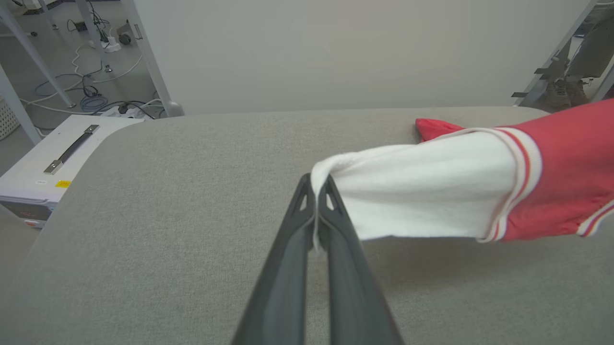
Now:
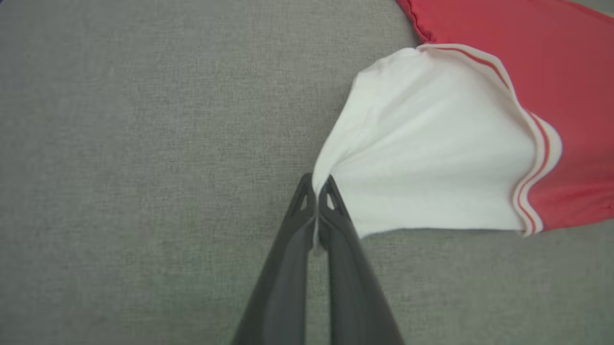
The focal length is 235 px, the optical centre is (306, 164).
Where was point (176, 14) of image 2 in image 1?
[197, 144]
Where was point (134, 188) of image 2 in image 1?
[174, 218]
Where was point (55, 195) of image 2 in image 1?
[136, 223]
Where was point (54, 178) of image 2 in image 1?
[136, 217]
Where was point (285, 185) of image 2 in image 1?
[243, 212]
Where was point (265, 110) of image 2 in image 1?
[237, 182]
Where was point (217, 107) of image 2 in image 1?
[214, 182]
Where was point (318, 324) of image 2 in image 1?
[255, 271]
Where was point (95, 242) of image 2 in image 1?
[154, 241]
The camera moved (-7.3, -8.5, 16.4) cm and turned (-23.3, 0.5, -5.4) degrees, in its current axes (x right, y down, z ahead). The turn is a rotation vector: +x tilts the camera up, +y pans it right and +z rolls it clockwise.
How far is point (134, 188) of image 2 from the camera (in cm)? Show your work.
Match in image 1: (174, 218)
Lens distortion: small
Without the rotation = (174, 218) rotated by (23.3, -0.5, 5.4) degrees = (171, 108)
Disparity in y = 108 − 188 = -80 px
Pixels from centre = 108 − 164 = -56 px
Depth = (focal length × move down − pixels from centre × move ahead) ÷ disparity = (235 × (-8.5) − (-56) × 16.4) ÷ (-80) = (-1997.5 − (-918.4)) ÷ (-80) = -1079.1 ÷ (-80) = 13.5 cm
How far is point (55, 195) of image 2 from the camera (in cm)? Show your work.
Match in image 1: (136, 223)
Lens distortion: too large to triangulate
Depth by eye ≈ 13.2 cm
